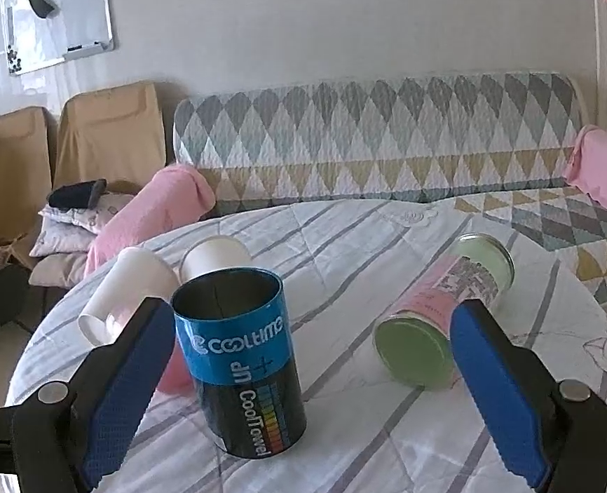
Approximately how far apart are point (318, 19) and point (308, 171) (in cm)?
57.0

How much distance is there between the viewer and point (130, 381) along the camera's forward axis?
0.088 m

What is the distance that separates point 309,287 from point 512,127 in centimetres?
128.3

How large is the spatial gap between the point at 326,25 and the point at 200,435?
4.881 ft

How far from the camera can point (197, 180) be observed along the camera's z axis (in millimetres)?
1395

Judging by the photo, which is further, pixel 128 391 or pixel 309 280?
pixel 309 280

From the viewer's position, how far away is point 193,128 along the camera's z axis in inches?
56.33

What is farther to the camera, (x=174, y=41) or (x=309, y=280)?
(x=174, y=41)

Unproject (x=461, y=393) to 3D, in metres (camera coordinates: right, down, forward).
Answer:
(0.106, 0.103, 0.270)

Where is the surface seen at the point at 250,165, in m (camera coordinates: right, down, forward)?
(-0.178, -0.269, 1.428)

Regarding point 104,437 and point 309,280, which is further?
point 309,280

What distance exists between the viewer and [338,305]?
0.391 metres

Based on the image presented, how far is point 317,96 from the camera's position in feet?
4.711

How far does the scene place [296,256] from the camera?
1.588ft

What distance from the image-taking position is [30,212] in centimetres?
157.4

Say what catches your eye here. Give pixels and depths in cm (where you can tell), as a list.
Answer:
- blue-and-black can-shaped cup (242, 362): 21.5 cm
- pink-and-green jar (441, 316)

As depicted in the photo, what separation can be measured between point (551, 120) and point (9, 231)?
224.6 cm

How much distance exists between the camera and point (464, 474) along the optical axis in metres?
0.213
